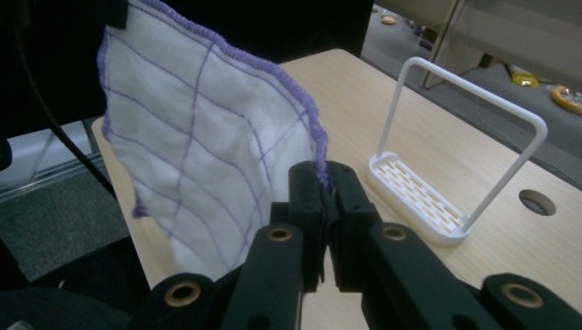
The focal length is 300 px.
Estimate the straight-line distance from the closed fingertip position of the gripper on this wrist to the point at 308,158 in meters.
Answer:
0.02

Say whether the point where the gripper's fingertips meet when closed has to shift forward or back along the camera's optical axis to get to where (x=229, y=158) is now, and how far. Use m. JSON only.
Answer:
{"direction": "forward", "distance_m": 0.064}

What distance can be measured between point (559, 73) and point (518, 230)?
1.29 metres

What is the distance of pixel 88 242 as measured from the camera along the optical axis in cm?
114.0

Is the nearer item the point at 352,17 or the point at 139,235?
the point at 139,235

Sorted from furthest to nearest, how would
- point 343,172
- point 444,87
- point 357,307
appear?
point 444,87 → point 357,307 → point 343,172

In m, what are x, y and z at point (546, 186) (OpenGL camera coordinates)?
(0.405, -0.034, -0.468)

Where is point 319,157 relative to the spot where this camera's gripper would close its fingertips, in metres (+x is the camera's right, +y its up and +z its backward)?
(0.003, 0.010, -0.009)

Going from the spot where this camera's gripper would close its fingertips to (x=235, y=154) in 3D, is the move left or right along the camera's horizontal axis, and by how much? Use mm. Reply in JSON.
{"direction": "left", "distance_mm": 41}

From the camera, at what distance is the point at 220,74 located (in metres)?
0.17

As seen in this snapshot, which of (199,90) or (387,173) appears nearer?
(199,90)

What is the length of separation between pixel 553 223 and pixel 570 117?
69.93 inches

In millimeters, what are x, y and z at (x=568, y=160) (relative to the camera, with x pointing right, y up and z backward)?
(1344, 23, -1430)

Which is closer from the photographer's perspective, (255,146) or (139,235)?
(255,146)

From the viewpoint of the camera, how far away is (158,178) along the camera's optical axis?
206 millimetres

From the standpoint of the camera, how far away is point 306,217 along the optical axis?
0.08 m

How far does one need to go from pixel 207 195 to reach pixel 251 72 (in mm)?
84

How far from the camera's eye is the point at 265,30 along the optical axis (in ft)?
4.50

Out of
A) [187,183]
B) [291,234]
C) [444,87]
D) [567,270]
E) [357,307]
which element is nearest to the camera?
[291,234]

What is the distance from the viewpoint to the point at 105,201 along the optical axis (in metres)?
1.27

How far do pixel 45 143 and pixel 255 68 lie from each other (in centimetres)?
159.3

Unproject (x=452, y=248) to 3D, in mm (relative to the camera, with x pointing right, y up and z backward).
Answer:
(209, -107, -383)

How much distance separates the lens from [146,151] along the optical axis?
0.20 meters

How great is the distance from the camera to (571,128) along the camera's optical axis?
160.8cm

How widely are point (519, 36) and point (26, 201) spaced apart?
89.13 inches

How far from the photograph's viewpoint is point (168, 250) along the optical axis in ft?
1.19

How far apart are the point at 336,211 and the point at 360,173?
1.287ft
